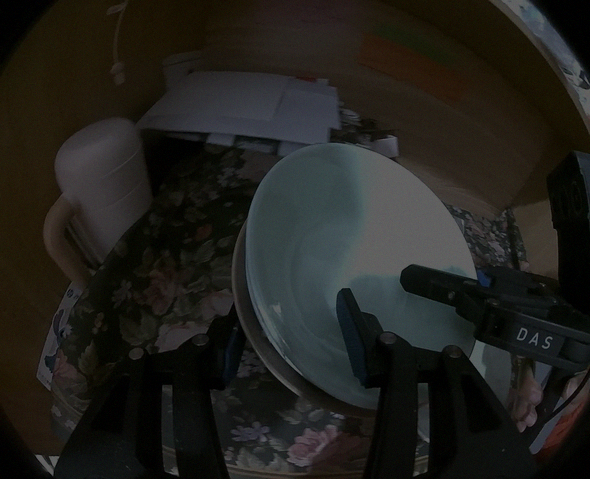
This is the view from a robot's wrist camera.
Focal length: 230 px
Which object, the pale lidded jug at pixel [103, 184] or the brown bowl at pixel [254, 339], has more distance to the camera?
pale lidded jug
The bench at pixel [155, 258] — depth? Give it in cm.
18.4
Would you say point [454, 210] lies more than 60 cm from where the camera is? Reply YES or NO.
NO
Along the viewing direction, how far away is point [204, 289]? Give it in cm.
19.3
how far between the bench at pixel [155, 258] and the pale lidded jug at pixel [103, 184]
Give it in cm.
9.1
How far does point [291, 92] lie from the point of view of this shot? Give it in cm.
22.3
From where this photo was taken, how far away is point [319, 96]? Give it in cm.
22.6
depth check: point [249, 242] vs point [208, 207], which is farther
point [208, 207]
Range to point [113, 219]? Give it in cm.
13.4
